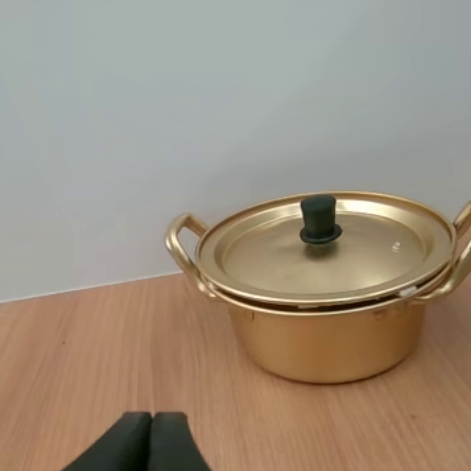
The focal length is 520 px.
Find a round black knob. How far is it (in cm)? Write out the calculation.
Location: (322, 230)
Edge pixels: (320, 194), (320, 243)
Apparent size = 243 - 194 = 49 px
Physical size ~ 3.2 cm
Depth = focal length * physical size / apparent size = 520 * 3.2 / 49 = 34.0 cm
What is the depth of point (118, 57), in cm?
40.7
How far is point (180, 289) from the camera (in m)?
0.477
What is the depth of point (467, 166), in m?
0.463
